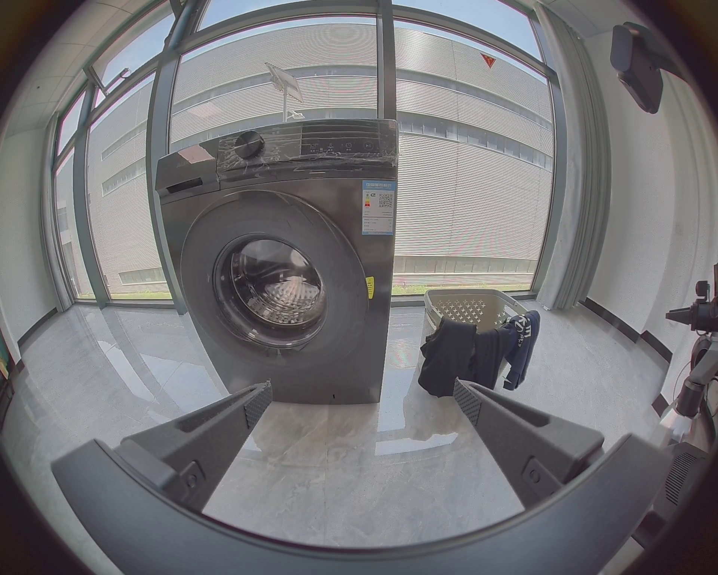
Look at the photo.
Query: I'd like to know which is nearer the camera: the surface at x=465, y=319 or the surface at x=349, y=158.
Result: the surface at x=349, y=158
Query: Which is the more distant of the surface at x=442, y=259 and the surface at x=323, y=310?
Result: the surface at x=442, y=259
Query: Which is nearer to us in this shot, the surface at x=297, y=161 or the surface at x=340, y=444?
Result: the surface at x=297, y=161
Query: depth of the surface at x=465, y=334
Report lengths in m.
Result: 0.507 m
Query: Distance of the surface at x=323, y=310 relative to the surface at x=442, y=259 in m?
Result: 1.097 m
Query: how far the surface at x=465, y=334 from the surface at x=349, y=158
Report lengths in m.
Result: 0.528 m
